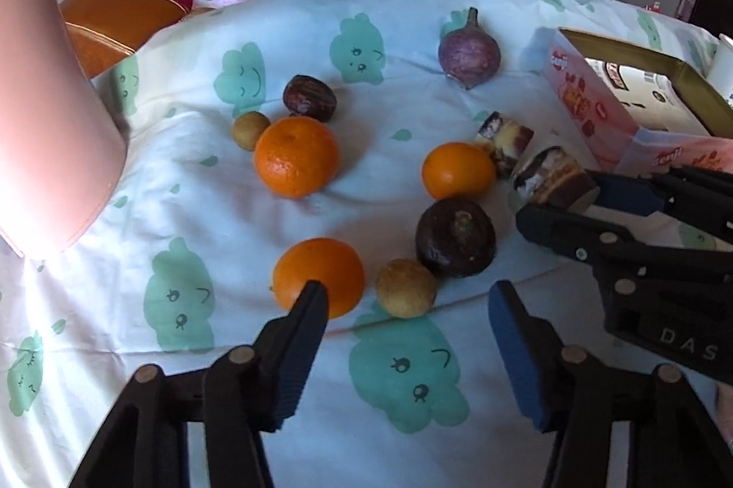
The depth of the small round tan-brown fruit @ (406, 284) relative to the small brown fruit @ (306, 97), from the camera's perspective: closer.
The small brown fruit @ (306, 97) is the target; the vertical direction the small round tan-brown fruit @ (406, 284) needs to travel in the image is up.
